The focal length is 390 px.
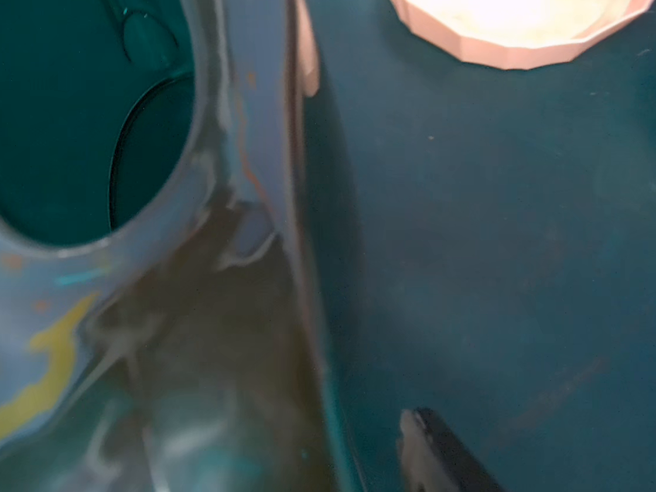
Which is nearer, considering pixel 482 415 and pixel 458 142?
pixel 482 415

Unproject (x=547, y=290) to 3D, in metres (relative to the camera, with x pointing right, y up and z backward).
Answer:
(0.096, -0.018, -0.195)

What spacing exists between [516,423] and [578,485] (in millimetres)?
27

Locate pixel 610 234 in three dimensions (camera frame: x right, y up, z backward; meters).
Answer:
(0.128, 0.006, -0.204)

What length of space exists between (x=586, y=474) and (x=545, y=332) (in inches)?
1.96

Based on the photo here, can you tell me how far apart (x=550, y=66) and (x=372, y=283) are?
15.5cm

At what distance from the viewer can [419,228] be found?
201 millimetres

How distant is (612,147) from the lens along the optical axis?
0.714 ft

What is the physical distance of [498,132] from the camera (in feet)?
0.718

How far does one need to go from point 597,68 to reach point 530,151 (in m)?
0.064

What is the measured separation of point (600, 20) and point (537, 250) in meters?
0.127

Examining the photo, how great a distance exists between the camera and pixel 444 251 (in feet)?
0.650

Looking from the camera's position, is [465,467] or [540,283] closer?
[465,467]

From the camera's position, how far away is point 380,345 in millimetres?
184

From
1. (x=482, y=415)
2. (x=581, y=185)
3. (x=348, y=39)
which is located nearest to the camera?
(x=482, y=415)

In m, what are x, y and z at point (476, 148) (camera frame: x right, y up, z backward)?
(0.075, 0.048, -0.216)

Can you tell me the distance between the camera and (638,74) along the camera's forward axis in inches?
9.07

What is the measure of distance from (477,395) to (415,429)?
0.102m

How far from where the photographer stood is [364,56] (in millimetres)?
232

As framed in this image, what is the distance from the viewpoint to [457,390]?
181 millimetres

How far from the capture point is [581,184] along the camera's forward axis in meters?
0.211

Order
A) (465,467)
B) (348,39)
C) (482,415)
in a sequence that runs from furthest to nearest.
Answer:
(348,39) → (482,415) → (465,467)

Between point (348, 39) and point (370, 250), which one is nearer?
point (370, 250)
